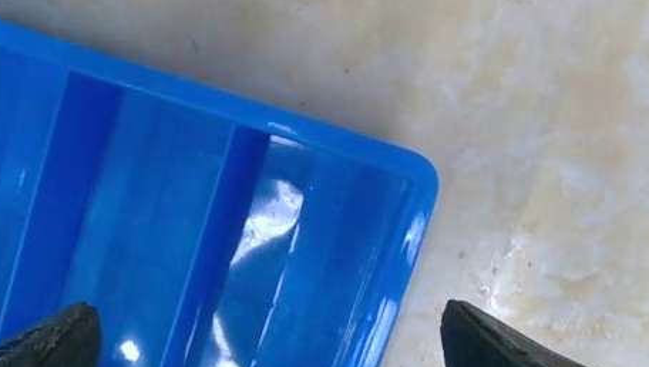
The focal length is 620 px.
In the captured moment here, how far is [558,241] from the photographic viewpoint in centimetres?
32.8

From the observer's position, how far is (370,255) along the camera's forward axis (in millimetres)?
331

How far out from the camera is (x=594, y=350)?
1.077ft

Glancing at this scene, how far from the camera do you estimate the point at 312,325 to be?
0.34 metres

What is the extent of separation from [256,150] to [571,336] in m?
0.19

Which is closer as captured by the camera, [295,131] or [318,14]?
[295,131]

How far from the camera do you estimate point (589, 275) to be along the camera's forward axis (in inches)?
12.90

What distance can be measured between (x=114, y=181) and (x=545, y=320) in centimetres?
24.7

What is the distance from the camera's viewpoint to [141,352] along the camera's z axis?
1.125 feet

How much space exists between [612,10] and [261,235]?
0.701 feet

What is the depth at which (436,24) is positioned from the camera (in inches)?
13.02

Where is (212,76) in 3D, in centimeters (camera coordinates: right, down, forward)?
(-6.2, -5.8, 34.0)

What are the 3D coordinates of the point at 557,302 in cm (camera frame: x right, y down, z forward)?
(12.3, 6.3, 32.9)

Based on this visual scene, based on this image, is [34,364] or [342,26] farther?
[342,26]

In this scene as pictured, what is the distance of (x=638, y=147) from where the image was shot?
325 mm

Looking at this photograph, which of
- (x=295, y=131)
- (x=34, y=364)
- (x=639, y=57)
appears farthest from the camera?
(x=639, y=57)

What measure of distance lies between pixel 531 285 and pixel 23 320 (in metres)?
0.27

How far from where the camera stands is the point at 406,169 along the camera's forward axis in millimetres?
248

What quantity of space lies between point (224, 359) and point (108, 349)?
69mm

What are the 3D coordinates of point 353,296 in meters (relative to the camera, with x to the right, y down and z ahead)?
(0.015, 0.062, 0.333)

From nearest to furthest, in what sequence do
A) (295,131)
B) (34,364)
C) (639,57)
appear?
(34,364), (295,131), (639,57)

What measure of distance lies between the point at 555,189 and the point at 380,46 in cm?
11.8
